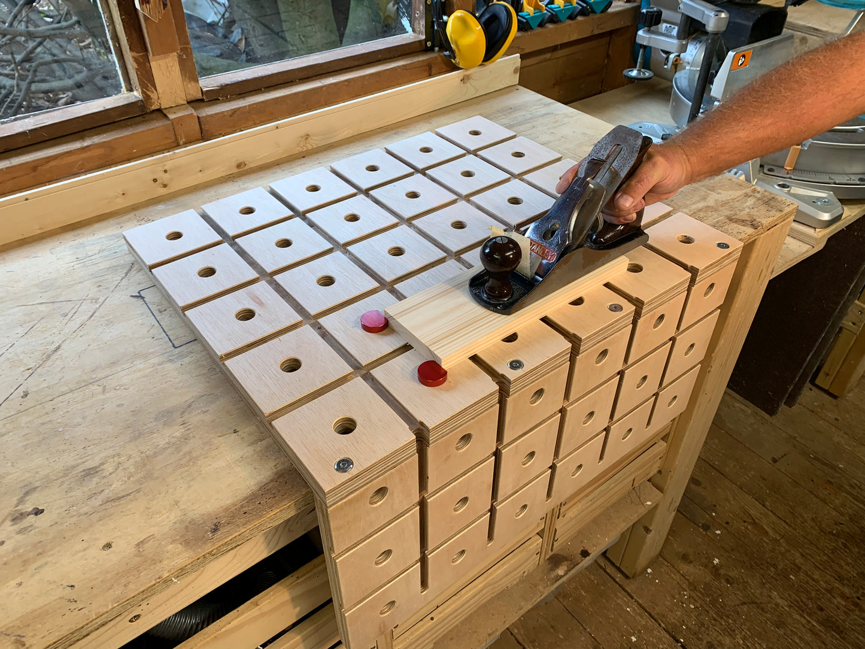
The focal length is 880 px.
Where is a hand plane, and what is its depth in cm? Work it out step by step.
Location: (565, 232)
Edge pixels: (489, 308), (650, 138)
Span in pixels = sqrt((650 - 489)^2 + (308 - 138)^2) = 234 px
Real span ≈ 24.5 cm
Depth = focal length * real span / span in pixels = 880 * 24.5 / 234 = 92.1 cm
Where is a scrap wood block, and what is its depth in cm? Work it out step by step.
Location: (470, 320)
Edge pixels: (398, 332), (624, 270)
Span in pixels = sqrt((624 - 398)^2 + (332 - 270)^2) = 234 px
Real span ≈ 23.7 cm
Depth = focal length * real span / span in pixels = 880 * 23.7 / 234 = 89.1 cm
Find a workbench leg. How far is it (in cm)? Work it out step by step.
Location: (703, 398)
Edge pixels: (631, 575), (779, 224)
Span in pixels = sqrt((779 - 631)^2 + (575 - 224)^2) = 381 px
Real span ≈ 55.0 cm
Depth = focal length * real span / span in pixels = 880 * 55.0 / 381 = 127.0 cm
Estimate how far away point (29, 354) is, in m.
0.945
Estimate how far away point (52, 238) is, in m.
1.127
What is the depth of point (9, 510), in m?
0.795
